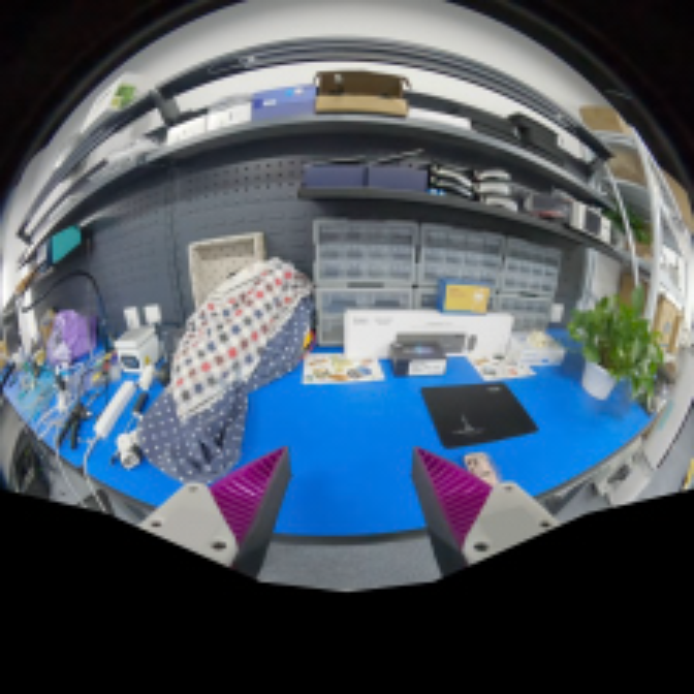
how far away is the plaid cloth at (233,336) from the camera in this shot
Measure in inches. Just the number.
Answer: 23.1
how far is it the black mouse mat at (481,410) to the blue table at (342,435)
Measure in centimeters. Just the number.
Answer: 33.3
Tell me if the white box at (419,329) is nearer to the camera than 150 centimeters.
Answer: yes
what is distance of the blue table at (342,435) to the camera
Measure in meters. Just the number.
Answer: 0.525
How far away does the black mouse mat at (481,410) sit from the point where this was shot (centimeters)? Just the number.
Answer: 57.5
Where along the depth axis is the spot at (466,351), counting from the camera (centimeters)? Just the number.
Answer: 79.4
